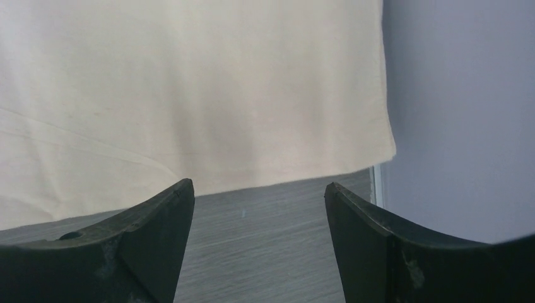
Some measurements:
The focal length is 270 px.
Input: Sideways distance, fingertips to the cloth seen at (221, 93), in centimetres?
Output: Approximately 3.5 centimetres left.
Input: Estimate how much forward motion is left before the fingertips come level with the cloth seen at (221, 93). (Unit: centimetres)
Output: About 11.9 centimetres.
